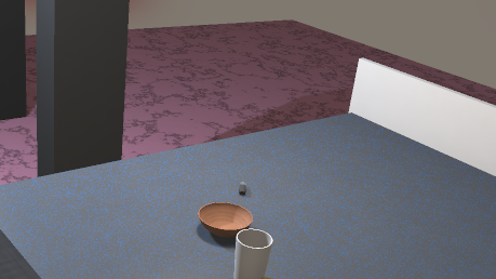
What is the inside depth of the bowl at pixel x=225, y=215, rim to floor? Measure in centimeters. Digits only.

2.9

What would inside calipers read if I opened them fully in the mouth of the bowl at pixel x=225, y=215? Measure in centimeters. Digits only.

10.2

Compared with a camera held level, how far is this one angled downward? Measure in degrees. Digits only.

22

